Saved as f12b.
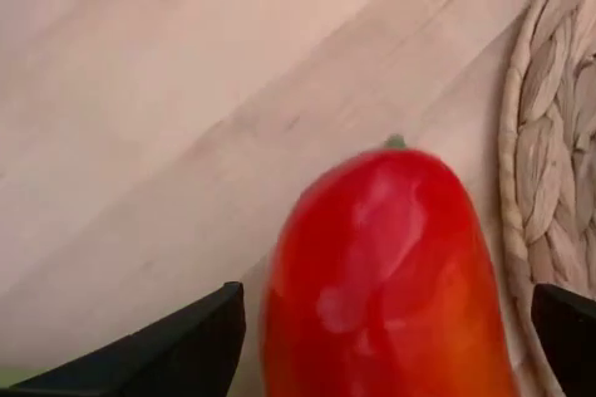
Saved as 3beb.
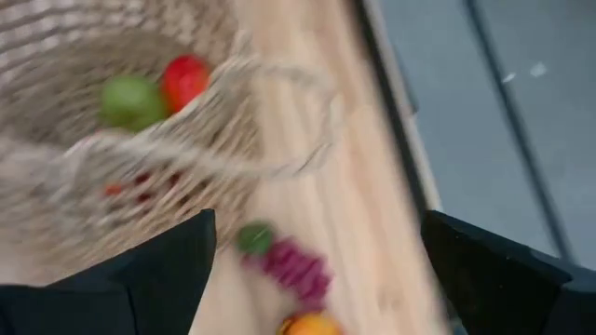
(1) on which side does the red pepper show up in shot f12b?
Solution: right
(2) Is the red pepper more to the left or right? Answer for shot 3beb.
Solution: left
